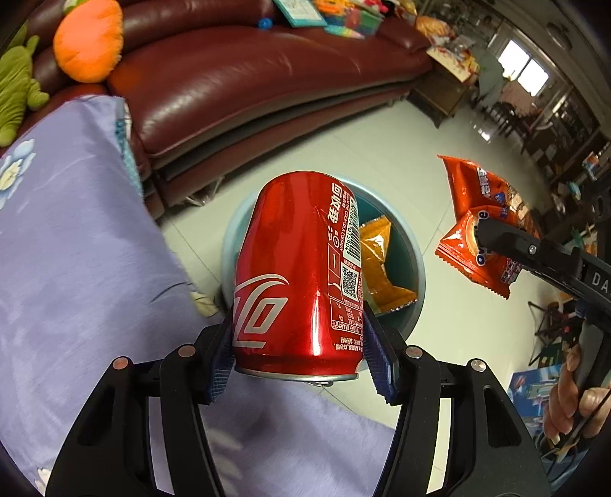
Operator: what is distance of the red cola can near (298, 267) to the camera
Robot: ~8.7 cm
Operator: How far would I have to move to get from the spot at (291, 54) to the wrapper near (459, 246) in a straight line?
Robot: ~62.8 cm
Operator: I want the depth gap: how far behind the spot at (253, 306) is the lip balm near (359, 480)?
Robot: I don't see the lip balm anywhere in the frame.
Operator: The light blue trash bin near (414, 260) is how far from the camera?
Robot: ~26.7 cm
